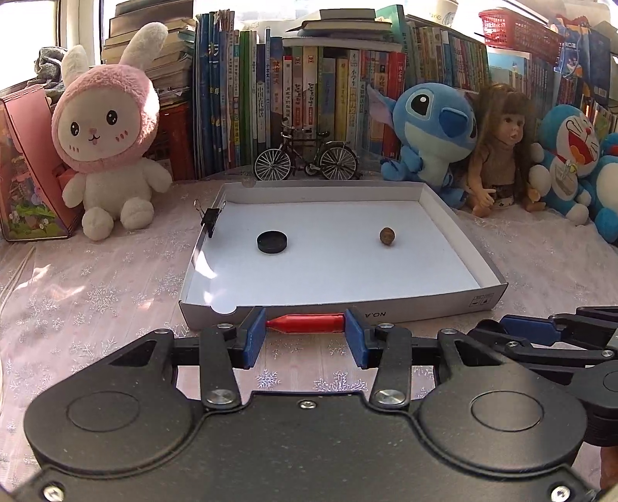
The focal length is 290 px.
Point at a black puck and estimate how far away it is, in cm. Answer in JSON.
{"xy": [272, 242], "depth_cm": 31.8}
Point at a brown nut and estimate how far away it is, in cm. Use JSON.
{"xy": [387, 234], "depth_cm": 32.4}
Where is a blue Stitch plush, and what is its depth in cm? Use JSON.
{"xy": [429, 131], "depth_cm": 36.8}
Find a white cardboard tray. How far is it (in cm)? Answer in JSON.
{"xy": [425, 309], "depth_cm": 23.3}
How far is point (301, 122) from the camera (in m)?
0.482
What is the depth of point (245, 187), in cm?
39.5
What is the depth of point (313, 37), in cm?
38.7
